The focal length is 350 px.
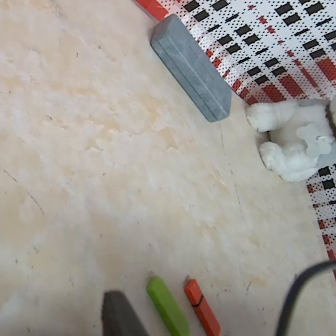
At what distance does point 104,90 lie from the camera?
0.393m

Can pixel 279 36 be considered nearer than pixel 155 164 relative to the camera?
No

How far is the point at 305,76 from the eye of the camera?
822mm

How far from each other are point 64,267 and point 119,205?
0.095m

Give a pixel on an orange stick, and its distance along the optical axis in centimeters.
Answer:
(202, 309), 41.3 centimeters

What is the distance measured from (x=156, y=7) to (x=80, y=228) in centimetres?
44.0

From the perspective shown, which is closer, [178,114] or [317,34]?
[178,114]

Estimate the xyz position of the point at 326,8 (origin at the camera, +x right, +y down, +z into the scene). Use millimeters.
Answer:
(247, -253, 670)

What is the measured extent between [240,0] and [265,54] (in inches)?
5.96

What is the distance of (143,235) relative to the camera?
379mm

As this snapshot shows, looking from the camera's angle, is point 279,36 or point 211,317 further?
point 279,36

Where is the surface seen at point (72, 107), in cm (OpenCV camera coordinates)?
(-9.4, -5.5, 34.0)

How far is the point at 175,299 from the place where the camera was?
39.3 centimetres

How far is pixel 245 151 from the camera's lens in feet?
2.253

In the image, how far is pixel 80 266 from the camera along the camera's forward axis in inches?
11.60

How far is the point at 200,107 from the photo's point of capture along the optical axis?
580 millimetres

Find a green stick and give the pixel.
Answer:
[168,309]

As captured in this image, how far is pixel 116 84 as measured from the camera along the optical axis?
0.416 m

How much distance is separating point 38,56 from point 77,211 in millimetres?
145
